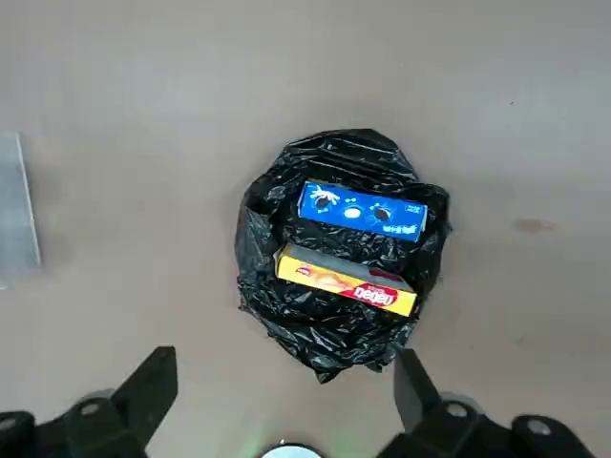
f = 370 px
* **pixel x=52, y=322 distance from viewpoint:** 0.652 m
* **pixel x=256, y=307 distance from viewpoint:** 0.601 m
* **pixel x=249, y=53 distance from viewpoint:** 0.530 m
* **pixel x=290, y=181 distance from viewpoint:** 0.536 m
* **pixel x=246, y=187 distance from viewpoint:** 0.580 m
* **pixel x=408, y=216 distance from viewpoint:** 0.524 m
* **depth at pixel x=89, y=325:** 0.652 m
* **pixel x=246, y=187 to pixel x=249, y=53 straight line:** 0.193 m
